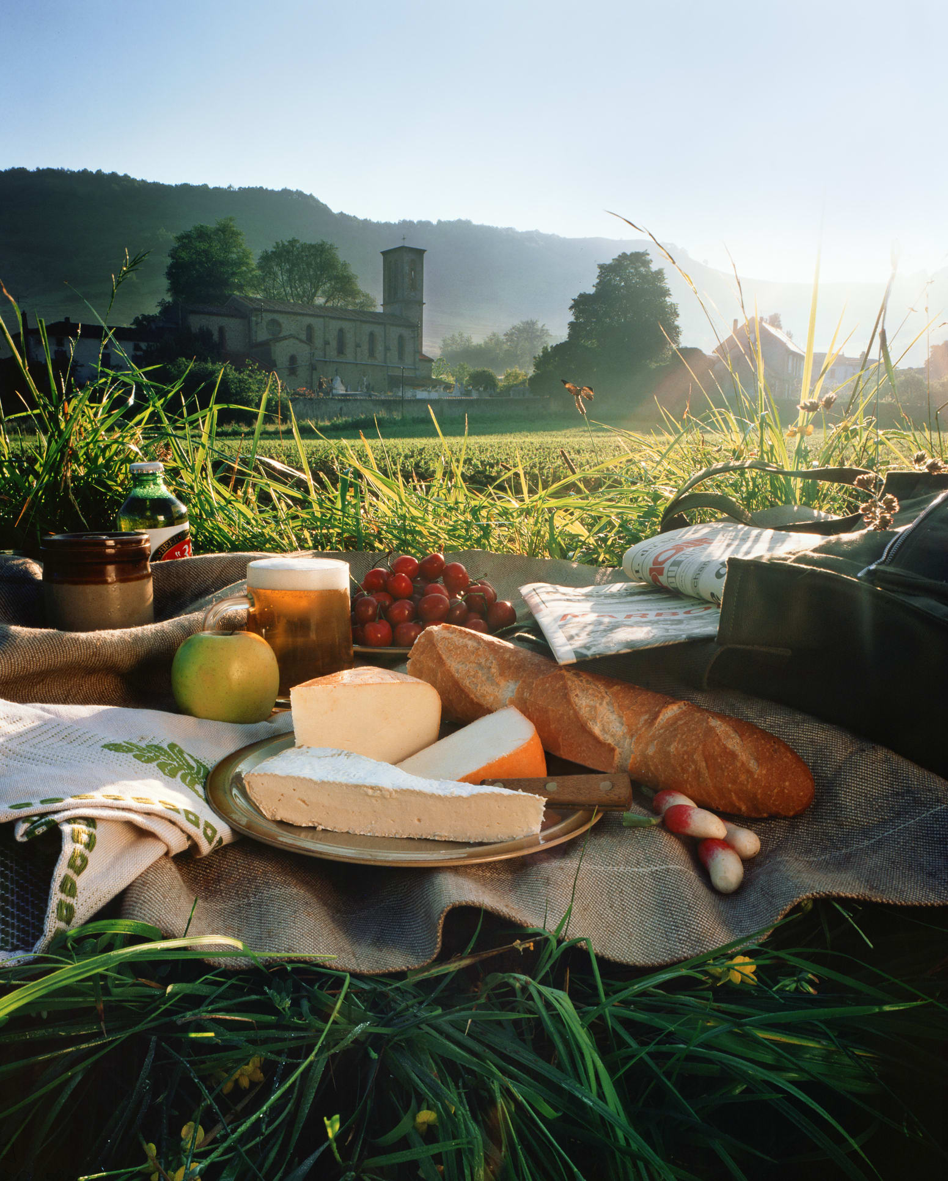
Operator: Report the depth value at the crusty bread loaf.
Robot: 0.663 m
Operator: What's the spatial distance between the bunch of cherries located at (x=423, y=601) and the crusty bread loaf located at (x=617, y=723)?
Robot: 0.330 m
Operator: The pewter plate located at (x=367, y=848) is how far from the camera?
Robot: 0.539 m
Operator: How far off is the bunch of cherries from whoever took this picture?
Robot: 0.938 m
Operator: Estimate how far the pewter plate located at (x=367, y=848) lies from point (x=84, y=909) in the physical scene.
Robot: 0.161 m
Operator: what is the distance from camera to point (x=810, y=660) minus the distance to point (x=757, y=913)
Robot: 0.112 m
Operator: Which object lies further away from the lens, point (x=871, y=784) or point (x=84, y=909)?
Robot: Point (x=871, y=784)
